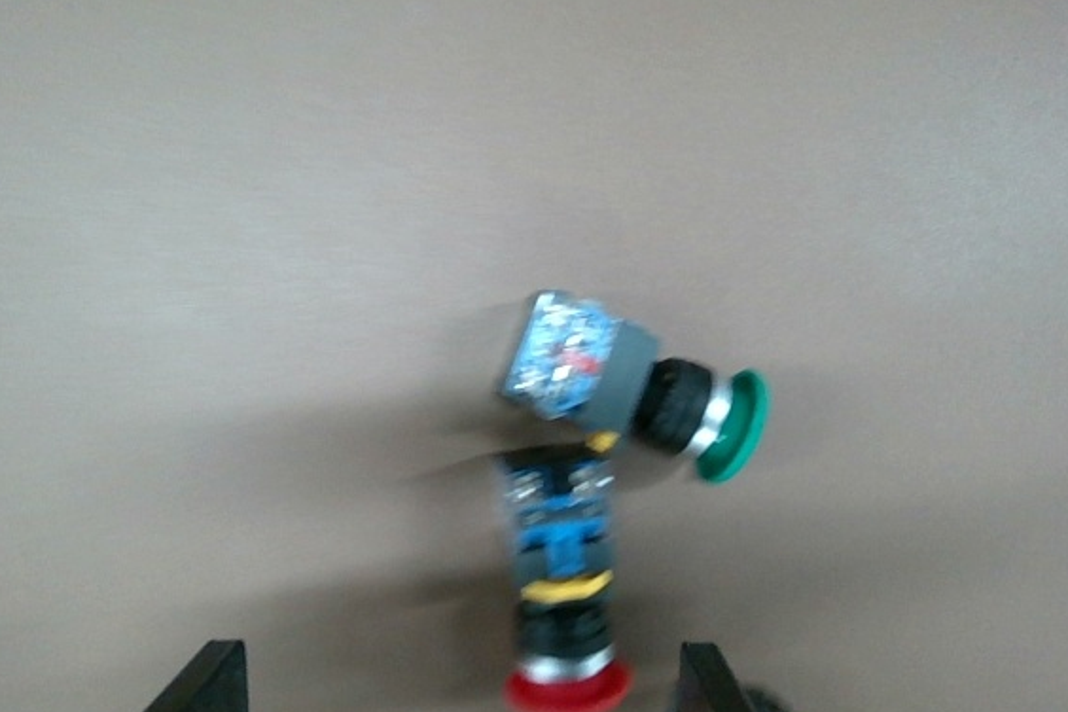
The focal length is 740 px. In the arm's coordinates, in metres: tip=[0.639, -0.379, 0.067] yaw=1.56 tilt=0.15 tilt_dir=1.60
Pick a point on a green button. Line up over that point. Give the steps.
Green button: at (639, 398)
Where the gripper would land: (444, 554)
Error right in the image ≈ 0.057 m
Error up in the image ≈ 0.052 m
Image right, in the arm's axes = (cos(yaw), sin(yaw)) = (cos(1.56), sin(1.56)) = (0.011, 1.000)
Image up, in the arm's axes = (-sin(yaw), cos(yaw)) = (-1.000, 0.011)
Move = error right · image right + error up · image up = 0.057 · (0.011, 1.000) + 0.052 · (-1.000, 0.011) = (-0.051, 0.058) m
New position = tip + move = (0.639, -0.379) + (-0.051, 0.058) = (0.588, -0.321) m
Distance to move = √((-0.051)² + 0.058²) = 0.077 m
Lined up to begin with (within 0.02 m)? 0.077 ≥ 0.02, so no
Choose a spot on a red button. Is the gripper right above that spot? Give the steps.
Red button: at (561, 610)
Where the gripper would land: (444, 554)
Error right in the image ≈ 0.031 m
Error up in the image ≈ -0.009 m
Image right, in the arm's axes = (cos(yaw), sin(yaw)) = (cos(1.56), sin(1.56)) = (0.011, 1.000)
Image up, in the arm's axes = (-sin(yaw), cos(yaw)) = (-1.000, 0.011)
Move = error right · image right + error up · image up = 0.031 · (0.011, 1.000) + (-0.009) · (-1.000, 0.011) = (0.009, 0.031) m
New position = tip + move = (0.639, -0.379) + (0.009, 0.031) = (0.648, -0.348) m
Distance to move = √(0.009² + 0.031²) = 0.032 m
Lined up (within 0.02 m)? 0.032 ≥ 0.02, so no
